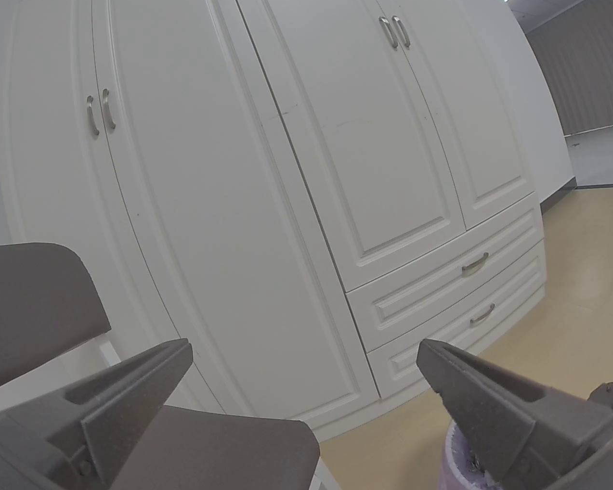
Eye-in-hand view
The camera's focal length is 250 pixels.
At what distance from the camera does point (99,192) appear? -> 45.7 cm
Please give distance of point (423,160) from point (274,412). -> 77.1 cm
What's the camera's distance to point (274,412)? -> 60.1 cm
